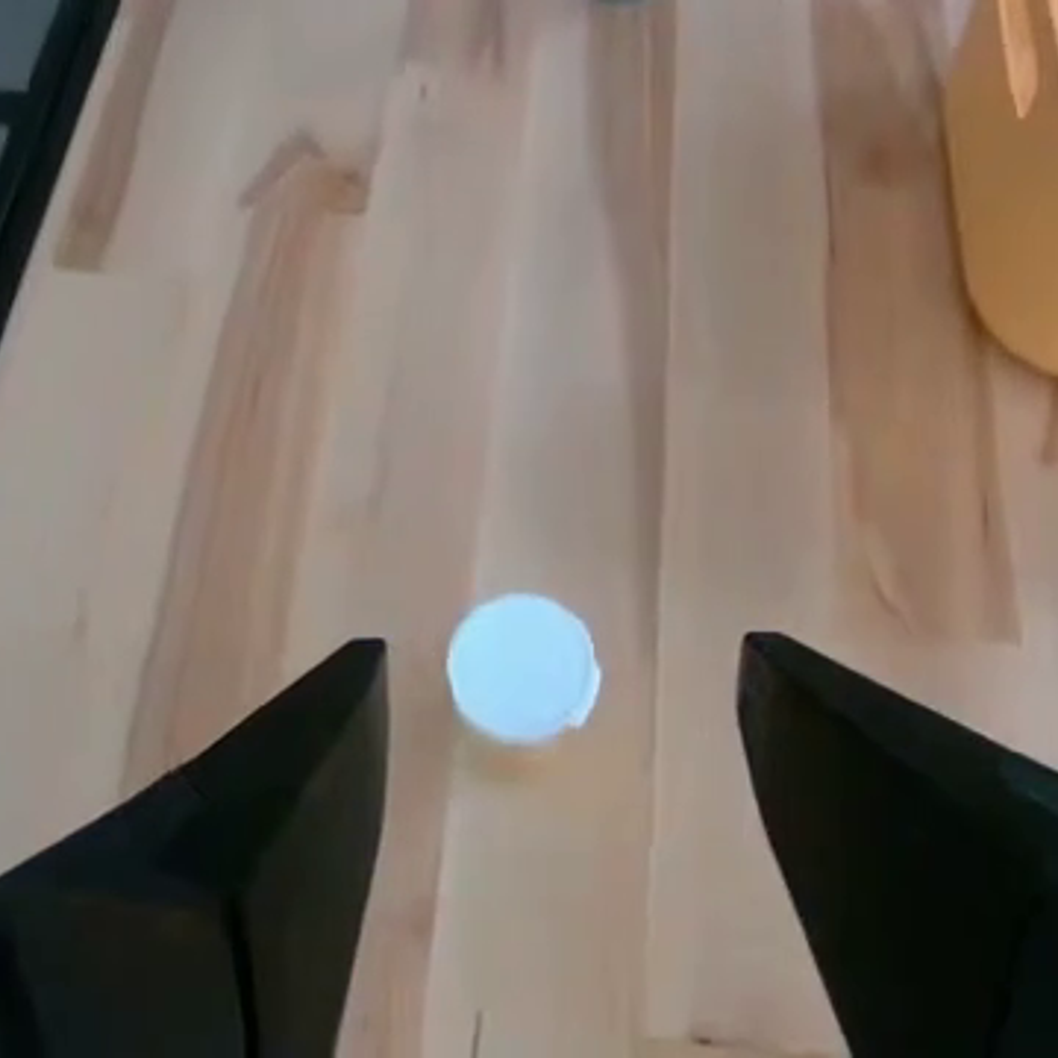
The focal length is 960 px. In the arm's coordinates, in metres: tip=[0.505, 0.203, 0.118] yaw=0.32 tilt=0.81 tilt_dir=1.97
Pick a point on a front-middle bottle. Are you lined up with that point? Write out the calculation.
Front-middle bottle: pixel (521, 668)
Spot straight below the gripper: (584, 831)
Error right in the picture: about -0.010 m
Error up in the picture: about 0.019 m
Picture right, in the arm's axes = (cos(yaw), sin(yaw)) = (cos(0.32), sin(0.32)) = (0.949, 0.315)
Picture up, in the arm's axes = (-sin(yaw), cos(yaw)) = (-0.315, 0.949)
Move = error right * picture right + error up * picture up = -0.010 * (0.949, 0.315) + 0.019 * (-0.315, 0.949) = (-0.015, 0.015) m
Goal = tip + move = (0.505, 0.203) + (-0.015, 0.015) = (0.490, 0.218) m
Length of the move = sqrt((-0.015)^2 + 0.015^2) = 0.021 m
Lined up (within 0.02 m)? 0.021 >= 0.02, so no
